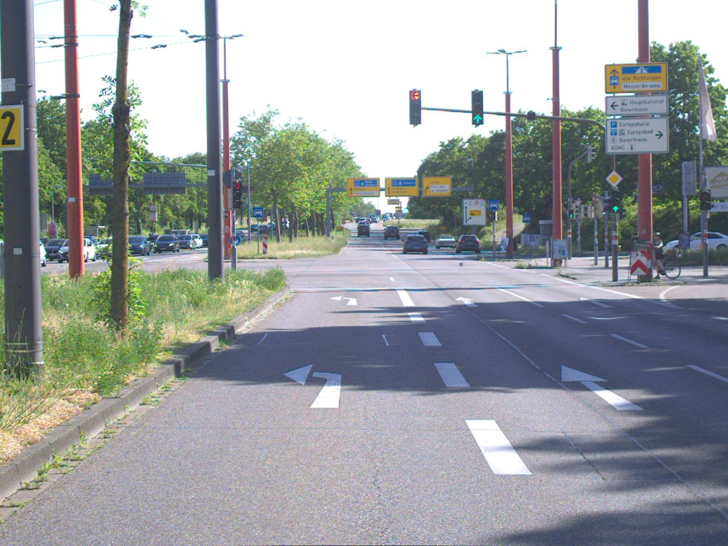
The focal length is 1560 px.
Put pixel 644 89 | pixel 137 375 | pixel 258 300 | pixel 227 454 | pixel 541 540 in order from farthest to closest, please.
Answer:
pixel 644 89
pixel 258 300
pixel 137 375
pixel 227 454
pixel 541 540

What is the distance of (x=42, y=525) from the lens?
320 inches

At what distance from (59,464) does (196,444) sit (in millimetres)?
1634

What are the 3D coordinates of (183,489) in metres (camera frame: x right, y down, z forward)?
(-1.09, 1.30, 9.45)

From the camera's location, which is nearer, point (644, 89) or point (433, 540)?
point (433, 540)

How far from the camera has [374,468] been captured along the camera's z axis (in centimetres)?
1052

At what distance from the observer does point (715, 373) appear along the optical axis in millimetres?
18246

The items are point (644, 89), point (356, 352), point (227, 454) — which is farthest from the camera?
point (644, 89)

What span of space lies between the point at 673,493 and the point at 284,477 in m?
2.45

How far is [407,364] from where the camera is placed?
747 inches

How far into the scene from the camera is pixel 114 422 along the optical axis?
40.7ft

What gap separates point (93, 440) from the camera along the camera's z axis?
11.3m

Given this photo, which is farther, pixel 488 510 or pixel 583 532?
pixel 488 510

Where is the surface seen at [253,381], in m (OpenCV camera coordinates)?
(-1.18, 1.15, 16.54)

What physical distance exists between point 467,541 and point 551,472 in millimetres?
2460

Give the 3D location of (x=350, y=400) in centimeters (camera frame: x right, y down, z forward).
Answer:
(-13, 120, 1477)

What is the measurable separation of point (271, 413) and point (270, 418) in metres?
0.42

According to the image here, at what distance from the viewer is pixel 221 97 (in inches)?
1258

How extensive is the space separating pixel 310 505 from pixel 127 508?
1031 millimetres

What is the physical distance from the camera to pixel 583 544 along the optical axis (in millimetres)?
7887

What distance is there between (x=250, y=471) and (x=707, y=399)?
21.6ft

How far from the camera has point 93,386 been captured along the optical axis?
44.7 feet

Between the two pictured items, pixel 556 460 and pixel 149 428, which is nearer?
pixel 556 460
